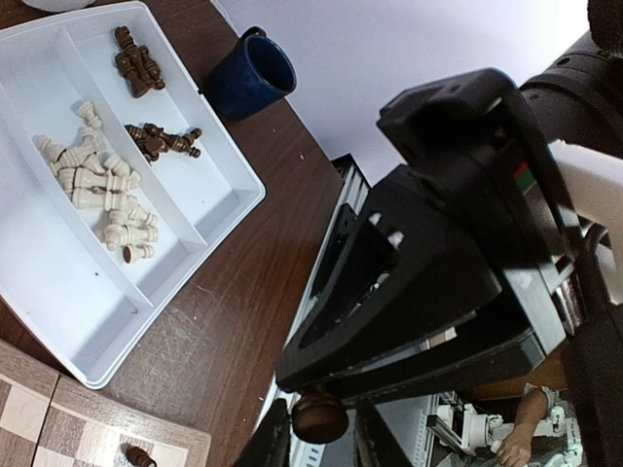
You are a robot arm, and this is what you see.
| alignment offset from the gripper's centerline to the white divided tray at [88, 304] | 7.3 in left, 1.7 in down |
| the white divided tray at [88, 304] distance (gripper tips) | 8.6 in |
